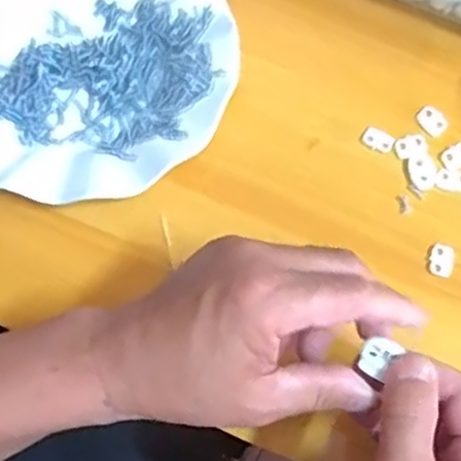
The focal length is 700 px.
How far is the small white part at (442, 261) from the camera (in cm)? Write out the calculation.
Edge pixels: (440, 243), (440, 278)
True size ≈ 2.1 cm
Apparent size = 278 - 243 = 35 px
Distance = focal length · true size / apparent size = 700 · 2.1 / 35 = 42.0 cm
